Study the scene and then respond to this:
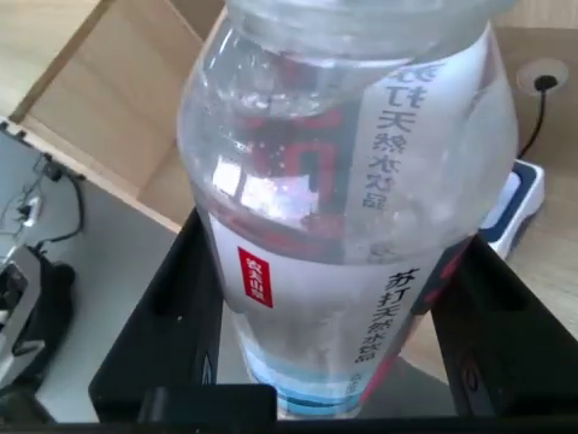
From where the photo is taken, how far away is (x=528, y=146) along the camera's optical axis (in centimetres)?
46.8

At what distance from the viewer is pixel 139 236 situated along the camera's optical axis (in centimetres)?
196.5

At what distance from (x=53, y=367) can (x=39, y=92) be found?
5.840 feet

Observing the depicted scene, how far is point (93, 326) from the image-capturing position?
6.146 ft

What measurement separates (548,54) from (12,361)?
7.139 feet

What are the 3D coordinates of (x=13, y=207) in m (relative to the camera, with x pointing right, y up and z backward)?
(-1.825, 0.060, -2.563)

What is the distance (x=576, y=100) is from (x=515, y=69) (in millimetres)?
86

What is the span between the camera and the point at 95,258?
2080 mm

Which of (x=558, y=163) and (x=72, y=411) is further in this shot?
(x=72, y=411)

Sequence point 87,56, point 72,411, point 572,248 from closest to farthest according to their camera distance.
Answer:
1. point 572,248
2. point 87,56
3. point 72,411

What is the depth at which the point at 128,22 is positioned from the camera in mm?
646

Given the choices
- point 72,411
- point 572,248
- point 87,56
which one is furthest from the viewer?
point 72,411

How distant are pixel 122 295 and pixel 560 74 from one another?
1862 mm

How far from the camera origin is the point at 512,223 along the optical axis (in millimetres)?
382

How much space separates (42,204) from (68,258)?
51.9 centimetres

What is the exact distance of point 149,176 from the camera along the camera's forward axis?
786mm

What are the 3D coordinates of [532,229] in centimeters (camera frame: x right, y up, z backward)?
(26.7, -1.4, -43.1)

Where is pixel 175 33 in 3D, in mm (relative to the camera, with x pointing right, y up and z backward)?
(-207, 335, -709)

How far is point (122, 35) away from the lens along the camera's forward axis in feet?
2.122

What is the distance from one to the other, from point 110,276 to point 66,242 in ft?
1.770

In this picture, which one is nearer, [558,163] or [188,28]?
[558,163]

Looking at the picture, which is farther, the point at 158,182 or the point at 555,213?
the point at 158,182

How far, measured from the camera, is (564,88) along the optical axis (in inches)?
18.59
